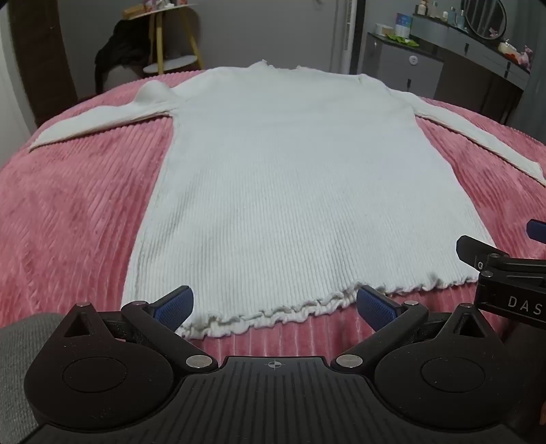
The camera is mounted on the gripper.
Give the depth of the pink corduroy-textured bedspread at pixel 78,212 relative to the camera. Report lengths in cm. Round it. 24 cm
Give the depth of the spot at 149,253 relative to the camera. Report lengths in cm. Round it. 20 cm
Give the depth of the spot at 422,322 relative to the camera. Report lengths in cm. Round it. 8 cm
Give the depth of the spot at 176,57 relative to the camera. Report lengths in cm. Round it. 142 cm
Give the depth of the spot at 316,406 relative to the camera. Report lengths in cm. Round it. 4 cm
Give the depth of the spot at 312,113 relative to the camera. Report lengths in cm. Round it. 36 cm
